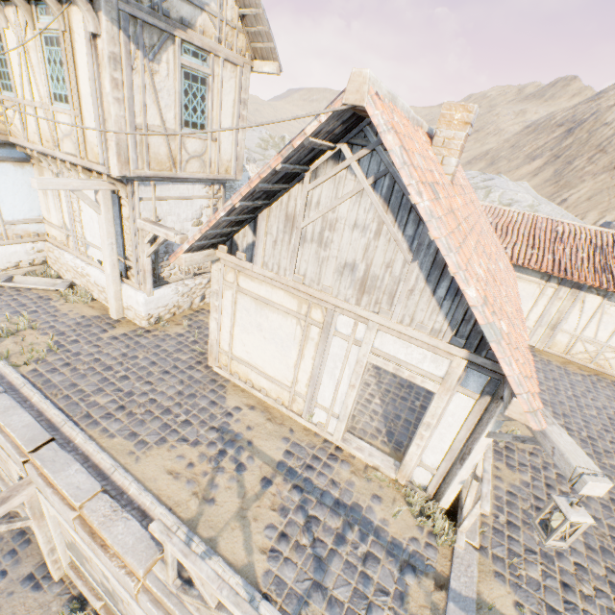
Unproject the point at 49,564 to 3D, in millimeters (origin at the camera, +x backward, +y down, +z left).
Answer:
(-5930, 4957, 4975)

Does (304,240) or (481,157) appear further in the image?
(481,157)

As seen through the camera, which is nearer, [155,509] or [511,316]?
[155,509]

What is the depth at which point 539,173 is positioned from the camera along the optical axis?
46594 mm

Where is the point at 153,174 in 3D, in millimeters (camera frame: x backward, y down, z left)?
(-7320, -3168, 3672)

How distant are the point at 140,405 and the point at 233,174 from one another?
7.02m

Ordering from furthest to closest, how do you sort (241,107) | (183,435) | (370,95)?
(241,107) → (183,435) → (370,95)

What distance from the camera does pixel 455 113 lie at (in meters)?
5.20

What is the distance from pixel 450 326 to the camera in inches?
172

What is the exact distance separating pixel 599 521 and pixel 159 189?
1193 cm

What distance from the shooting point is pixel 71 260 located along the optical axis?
379 inches

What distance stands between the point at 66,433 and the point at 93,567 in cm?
232

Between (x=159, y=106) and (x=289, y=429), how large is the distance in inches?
302

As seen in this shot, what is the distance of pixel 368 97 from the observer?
3256mm

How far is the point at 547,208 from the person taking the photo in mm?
24859

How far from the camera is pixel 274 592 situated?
13.4 ft

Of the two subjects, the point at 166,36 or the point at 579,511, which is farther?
the point at 166,36

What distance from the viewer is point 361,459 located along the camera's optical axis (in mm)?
6145

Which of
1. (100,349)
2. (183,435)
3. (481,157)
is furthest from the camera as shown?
(481,157)

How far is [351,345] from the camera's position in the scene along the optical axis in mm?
5453

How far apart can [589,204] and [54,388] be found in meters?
50.4

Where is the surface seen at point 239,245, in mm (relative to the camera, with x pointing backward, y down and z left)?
(-5926, -1194, 1306)

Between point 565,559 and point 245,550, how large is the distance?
531cm
